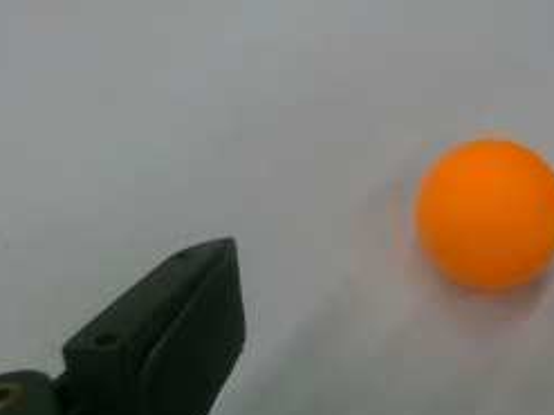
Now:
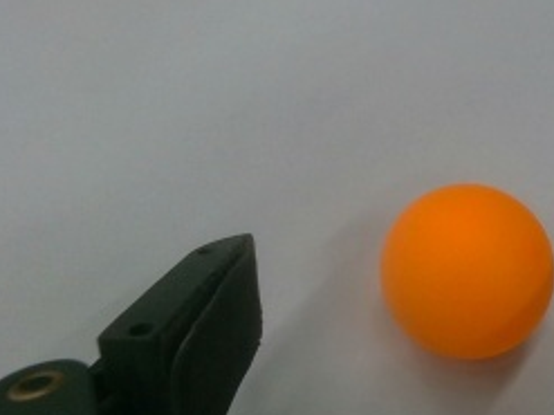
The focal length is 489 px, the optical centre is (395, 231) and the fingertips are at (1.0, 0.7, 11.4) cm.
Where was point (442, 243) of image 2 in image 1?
[470, 189]
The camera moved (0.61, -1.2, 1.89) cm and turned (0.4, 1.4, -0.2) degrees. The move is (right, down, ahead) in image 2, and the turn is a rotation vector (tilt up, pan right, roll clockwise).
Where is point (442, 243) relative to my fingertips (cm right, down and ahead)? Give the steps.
In image 1: (470, 189)
Lens distortion: small
With the camera's turn undone = (470, 189) rotated by (-0.4, -1.4, 0.2) degrees = (458, 193)
Disparity in y = 193 - 243 = -50 px
Pixels from centre = 193 - 231 = -38 px
Depth = (focal length · move down - pixels from centre · move ahead) / disparity = (489 · (-1.2) - (-38) · 1.89) / (-50) = (-586.8 - (-71.82)) / (-50) = -514.98 / (-50) = 10.3 cm
Right of the camera = (x - centre x) · depth / focal length = (442 - 395) · 10.3 / 489 = 1.0 cm
Down from the camera = (y - centre y) · depth / focal length = (243 - 231) · 10.3 / 489 = 0.3 cm
Offset = (right, down, depth) - fingertips = (1.0, 0.3, 10.3) - (1.0, 0.7, 11.4) = (0.0, -0.4, -1.1) cm
If I closed now, would that point be between the fingertips? yes
